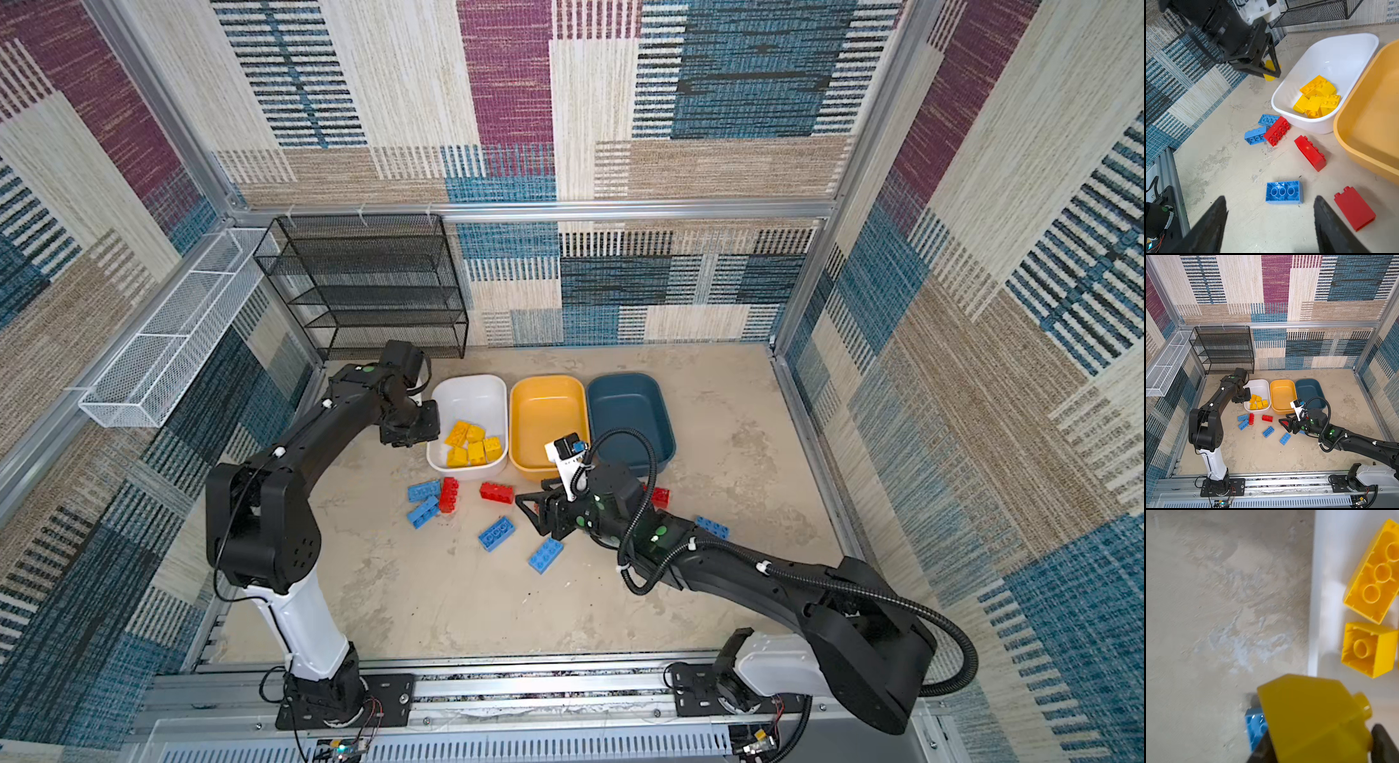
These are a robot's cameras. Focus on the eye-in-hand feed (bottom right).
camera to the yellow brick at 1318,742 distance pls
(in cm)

8 centimetres, roughly.

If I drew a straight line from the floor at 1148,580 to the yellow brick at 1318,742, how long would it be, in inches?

The distance is about 7 inches.

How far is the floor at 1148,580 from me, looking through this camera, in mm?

Roughly 204 millimetres from the viewpoint.

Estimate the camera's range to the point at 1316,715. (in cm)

About 9 centimetres from the camera.

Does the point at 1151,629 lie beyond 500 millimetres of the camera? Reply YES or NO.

NO

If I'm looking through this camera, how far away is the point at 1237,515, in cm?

Approximately 18 centimetres.

